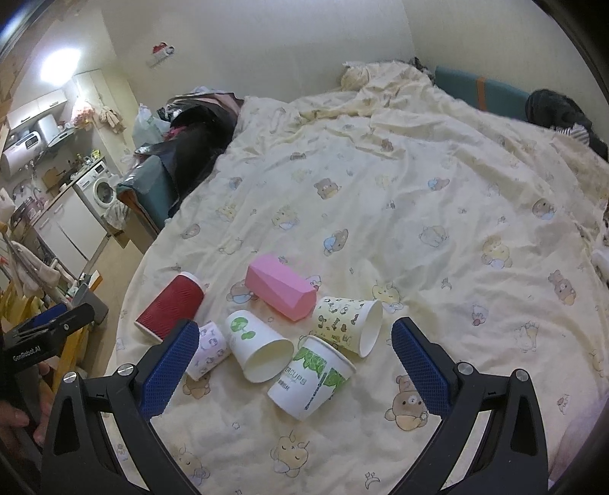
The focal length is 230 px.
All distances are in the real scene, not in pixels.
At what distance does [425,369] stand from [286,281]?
0.245 metres

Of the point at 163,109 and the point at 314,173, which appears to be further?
the point at 163,109

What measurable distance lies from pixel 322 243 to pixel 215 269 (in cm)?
20.5

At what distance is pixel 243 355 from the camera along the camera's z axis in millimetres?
239

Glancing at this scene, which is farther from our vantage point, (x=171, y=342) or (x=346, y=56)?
(x=346, y=56)

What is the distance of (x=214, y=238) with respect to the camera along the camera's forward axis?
48.9 centimetres

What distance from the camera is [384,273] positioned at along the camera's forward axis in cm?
32.6

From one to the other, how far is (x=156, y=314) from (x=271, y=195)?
0.370m

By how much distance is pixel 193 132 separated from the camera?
82.5 cm

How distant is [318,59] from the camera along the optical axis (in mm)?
1118

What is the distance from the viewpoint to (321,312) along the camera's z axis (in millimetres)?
268

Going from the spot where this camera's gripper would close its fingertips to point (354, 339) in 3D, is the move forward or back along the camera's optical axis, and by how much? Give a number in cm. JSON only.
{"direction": "forward", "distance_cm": 10.2}

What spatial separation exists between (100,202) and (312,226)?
270.3cm

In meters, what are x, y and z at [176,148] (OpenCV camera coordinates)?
(-0.412, -0.364, 0.678)

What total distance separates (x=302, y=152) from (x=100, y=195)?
262.8cm

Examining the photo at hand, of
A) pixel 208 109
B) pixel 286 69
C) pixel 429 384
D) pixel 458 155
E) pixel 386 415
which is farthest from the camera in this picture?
pixel 286 69

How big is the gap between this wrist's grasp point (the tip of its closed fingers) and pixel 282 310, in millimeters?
184

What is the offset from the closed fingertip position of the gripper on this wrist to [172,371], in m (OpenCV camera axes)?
(-0.052, 0.013, -0.050)

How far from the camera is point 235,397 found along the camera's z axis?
0.255 meters

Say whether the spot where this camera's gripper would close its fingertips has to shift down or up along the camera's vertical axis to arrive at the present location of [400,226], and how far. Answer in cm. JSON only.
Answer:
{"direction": "up", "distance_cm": 8.2}

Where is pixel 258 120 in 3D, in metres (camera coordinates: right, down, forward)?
(-0.166, -0.608, 0.944)

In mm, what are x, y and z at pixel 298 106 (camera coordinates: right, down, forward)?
(20, -788, 1080)

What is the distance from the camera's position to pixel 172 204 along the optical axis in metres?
0.638

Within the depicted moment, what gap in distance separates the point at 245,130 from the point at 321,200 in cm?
66.6

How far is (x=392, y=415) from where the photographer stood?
0.195 m

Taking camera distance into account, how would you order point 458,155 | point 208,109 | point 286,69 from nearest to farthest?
point 458,155, point 208,109, point 286,69

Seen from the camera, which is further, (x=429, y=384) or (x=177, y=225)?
(x=177, y=225)
